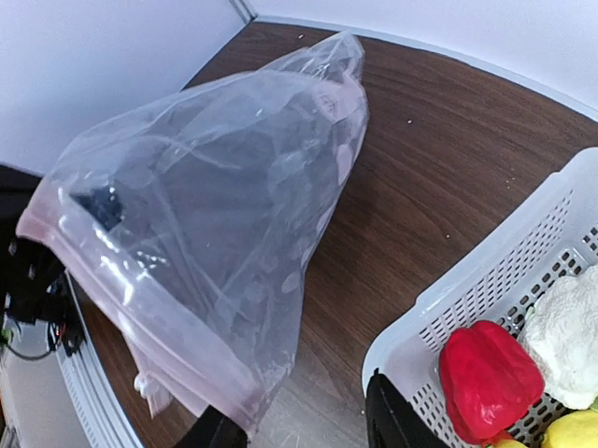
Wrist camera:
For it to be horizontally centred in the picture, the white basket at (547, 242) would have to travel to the left.
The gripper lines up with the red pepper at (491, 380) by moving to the right.
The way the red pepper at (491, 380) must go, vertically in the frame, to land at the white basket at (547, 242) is up.
